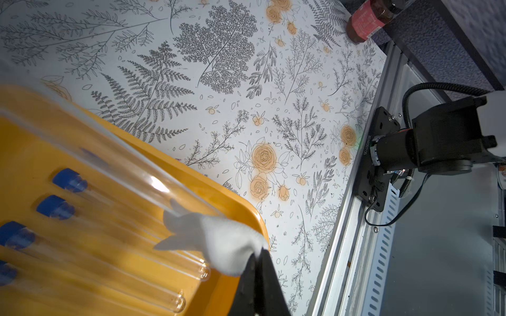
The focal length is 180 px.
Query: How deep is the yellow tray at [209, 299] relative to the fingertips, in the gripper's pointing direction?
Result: 1.7 inches
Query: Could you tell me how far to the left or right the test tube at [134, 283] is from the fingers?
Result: left by 4.6 inches
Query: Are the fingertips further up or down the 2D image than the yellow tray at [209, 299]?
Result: up
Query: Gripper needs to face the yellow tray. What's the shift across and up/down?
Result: left by 1.9 inches / down by 5.0 inches
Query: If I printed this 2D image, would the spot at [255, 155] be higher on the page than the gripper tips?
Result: yes
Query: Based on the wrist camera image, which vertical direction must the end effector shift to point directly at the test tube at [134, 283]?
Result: down
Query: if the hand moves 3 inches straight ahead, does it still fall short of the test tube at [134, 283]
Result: no
